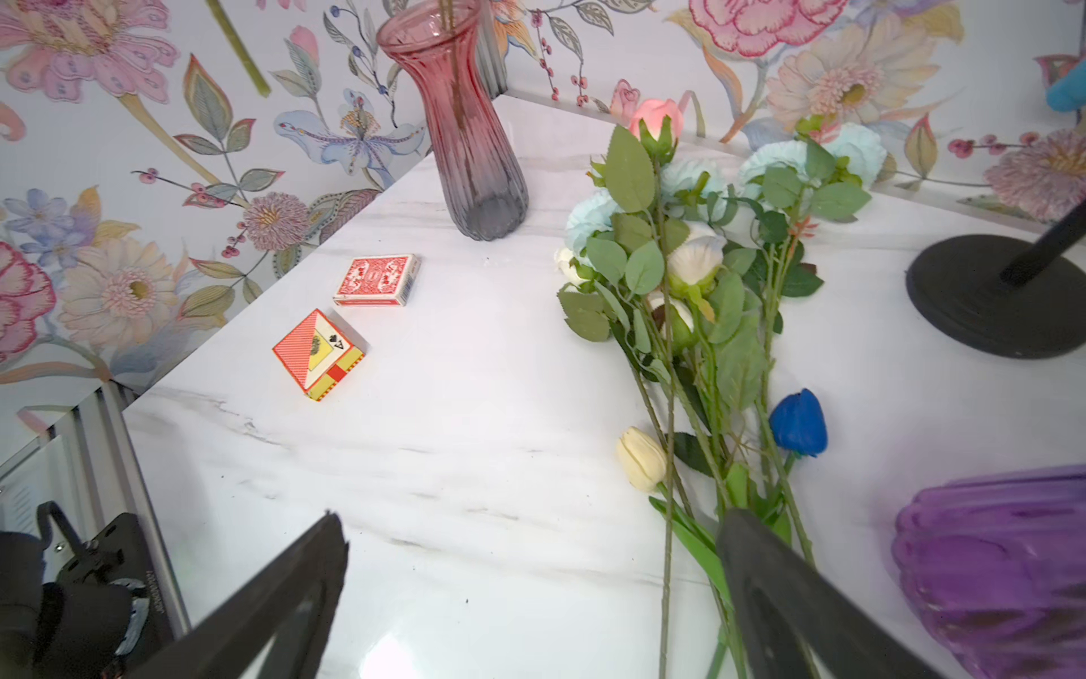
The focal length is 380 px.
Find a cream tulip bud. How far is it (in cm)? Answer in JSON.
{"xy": [642, 458], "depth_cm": 28.2}
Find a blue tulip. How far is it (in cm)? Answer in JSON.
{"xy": [797, 422], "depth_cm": 26.9}
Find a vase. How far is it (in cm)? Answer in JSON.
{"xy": [431, 48], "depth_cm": 32.3}
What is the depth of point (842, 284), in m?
0.352
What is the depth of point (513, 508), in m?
0.313
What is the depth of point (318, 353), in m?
0.424
